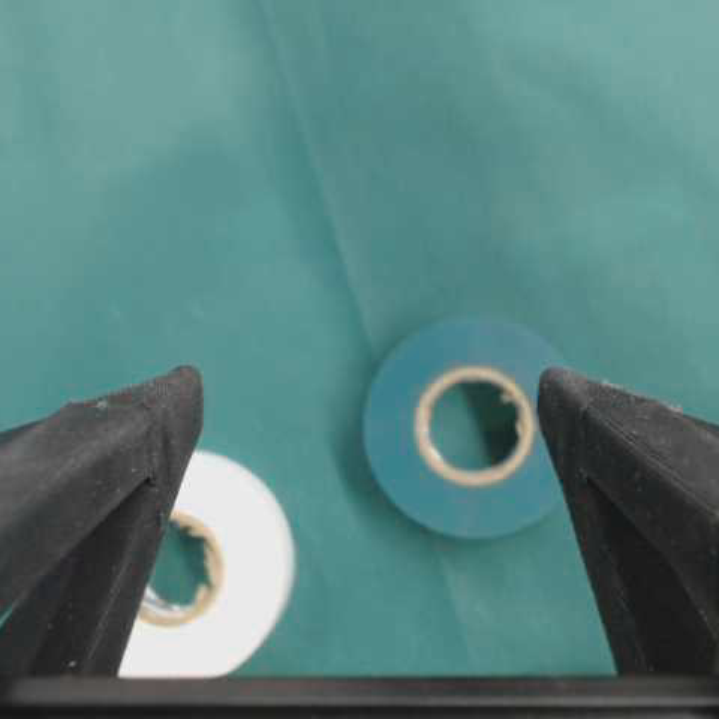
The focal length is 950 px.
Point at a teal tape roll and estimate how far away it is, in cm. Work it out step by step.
Position in the image: (502, 498)
Opposite edges: (461, 535), (463, 319)
Apparent size = sqrt((463 - 461)^2 + (535 - 319)^2) = 216 px
Actual size ≈ 7.4 cm
Depth = focal length * actual size / apparent size = 950 * 7.4 / 216 = 32.5 cm
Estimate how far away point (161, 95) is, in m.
0.35
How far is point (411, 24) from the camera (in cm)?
34.6
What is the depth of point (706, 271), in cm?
32.7
